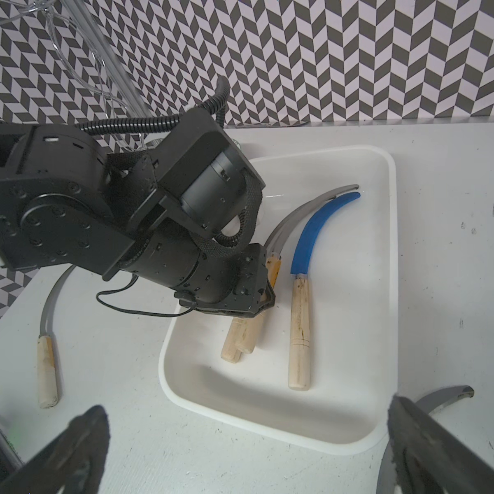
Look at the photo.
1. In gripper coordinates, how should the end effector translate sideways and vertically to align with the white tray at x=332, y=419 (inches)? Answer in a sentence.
Move the gripper 4.2 inches to the right and 7.1 inches down.
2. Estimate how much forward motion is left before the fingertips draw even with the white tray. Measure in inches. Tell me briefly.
Roughly 4.9 inches.
